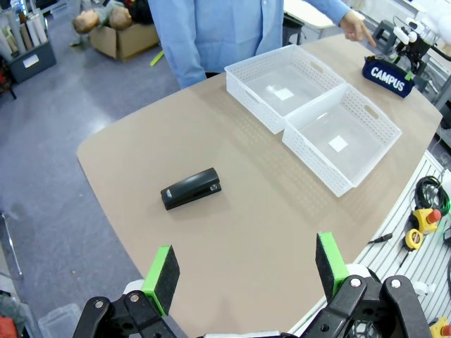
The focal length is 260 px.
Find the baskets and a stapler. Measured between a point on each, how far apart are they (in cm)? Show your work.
Baskets: at (313, 162), depth ≈ 54.5 cm
Stapler: at (191, 187), depth ≈ 47.7 cm
Difference in the image plane ≈ 26.4 cm
Depth difference = 54.5 − 47.7 = 6.8 cm
Total distance = √(difference in the image plane² + depth difference²) = √(26.4² + 6.8²) = 27.3 cm
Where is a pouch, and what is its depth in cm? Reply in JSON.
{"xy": [387, 77], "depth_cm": 77.7}
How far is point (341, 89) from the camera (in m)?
0.65
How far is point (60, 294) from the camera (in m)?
1.10
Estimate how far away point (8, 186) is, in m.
1.39
